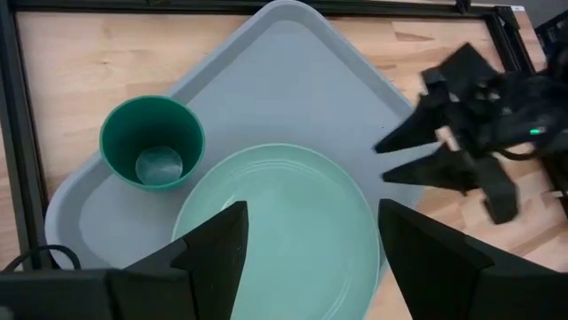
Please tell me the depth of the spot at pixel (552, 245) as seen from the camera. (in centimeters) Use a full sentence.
From the lens, the spot at pixel (552, 245) is about 56.5 cm away.

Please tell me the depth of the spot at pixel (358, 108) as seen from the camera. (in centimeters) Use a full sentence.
From the lens, the spot at pixel (358, 108) is about 45.9 cm away.

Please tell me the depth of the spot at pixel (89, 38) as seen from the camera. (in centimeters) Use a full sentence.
From the lens, the spot at pixel (89, 38) is about 33.4 cm away.

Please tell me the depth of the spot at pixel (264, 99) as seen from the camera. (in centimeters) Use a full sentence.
From the lens, the spot at pixel (264, 99) is about 40.1 cm away.

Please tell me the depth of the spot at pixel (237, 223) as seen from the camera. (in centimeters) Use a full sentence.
From the lens, the spot at pixel (237, 223) is about 8.8 cm away.

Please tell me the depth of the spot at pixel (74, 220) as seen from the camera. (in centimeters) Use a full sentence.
From the lens, the spot at pixel (74, 220) is about 28.4 cm away.

